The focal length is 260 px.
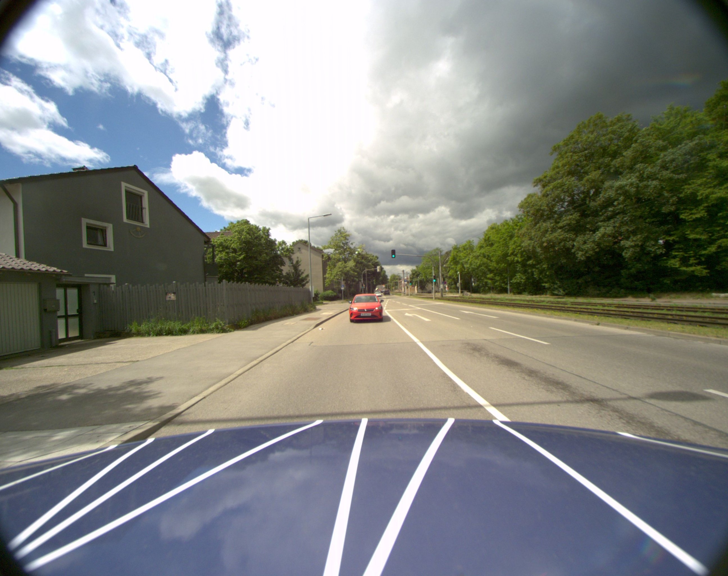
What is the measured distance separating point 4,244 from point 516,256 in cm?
4581

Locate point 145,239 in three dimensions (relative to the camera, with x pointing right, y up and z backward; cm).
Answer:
(-1265, 296, -1471)

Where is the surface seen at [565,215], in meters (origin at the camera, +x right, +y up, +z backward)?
(19.93, 7.53, -25.43)

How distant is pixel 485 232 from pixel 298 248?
40154mm

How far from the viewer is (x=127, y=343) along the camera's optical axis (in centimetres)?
941

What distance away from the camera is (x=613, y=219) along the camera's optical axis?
74.6 ft

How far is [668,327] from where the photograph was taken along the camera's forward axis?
861 cm

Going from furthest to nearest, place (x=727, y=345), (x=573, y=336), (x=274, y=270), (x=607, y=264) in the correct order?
1. (x=274, y=270)
2. (x=607, y=264)
3. (x=573, y=336)
4. (x=727, y=345)

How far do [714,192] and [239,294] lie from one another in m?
29.9

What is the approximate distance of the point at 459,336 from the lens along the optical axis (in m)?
8.72

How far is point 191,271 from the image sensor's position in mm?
17772

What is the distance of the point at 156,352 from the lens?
303 inches

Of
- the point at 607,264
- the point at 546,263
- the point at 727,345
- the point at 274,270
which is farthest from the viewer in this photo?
the point at 274,270

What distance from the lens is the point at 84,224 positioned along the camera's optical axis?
39.1 feet

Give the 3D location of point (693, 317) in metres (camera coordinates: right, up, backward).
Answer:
(13.23, -1.06, -10.30)

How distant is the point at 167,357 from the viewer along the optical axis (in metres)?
6.97

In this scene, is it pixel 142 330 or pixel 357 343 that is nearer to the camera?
pixel 357 343

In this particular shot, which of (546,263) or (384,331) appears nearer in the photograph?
(384,331)

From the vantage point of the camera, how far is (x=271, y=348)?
763 cm

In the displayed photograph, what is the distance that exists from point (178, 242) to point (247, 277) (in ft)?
76.3

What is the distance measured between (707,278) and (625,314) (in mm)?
17537

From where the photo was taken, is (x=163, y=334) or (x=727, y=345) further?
(x=163, y=334)

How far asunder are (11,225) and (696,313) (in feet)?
93.6
